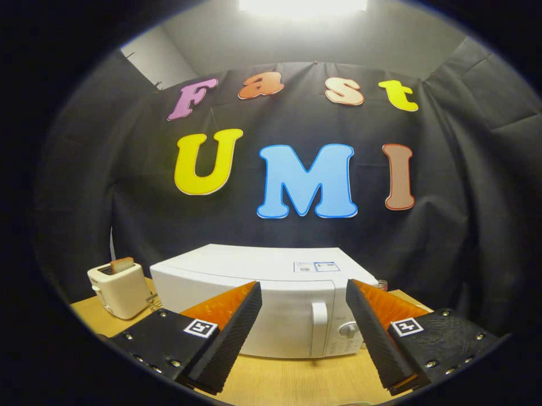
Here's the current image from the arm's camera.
- How much distance lies between the dial @ [350, 330] and the white microwave @ [272, 304], point to point? Tell me briefly.
- Somewhere around 0.149 m.
- The spot at pixel [399, 238] is further than the dial @ [350, 330] by how much? Tell me briefly.
- The spot at pixel [399, 238] is 0.326 m farther back.
- What's the distance to the white microwave @ [272, 304] from the camera position? Tell me briefly.
- The camera is 0.241 m from the white microwave @ [272, 304].
